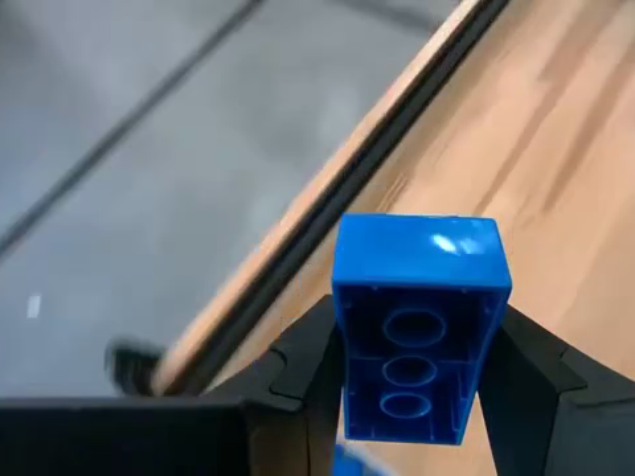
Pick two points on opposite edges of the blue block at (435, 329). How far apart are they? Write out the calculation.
Physical span ≈ 2.9 cm
Opposite edges: (340, 326), (493, 331)
Span in pixels = √((493 - 340)² + (331 - 326)²) = 153 px
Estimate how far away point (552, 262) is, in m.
0.321
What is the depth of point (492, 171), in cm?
36.0
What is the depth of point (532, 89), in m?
0.392
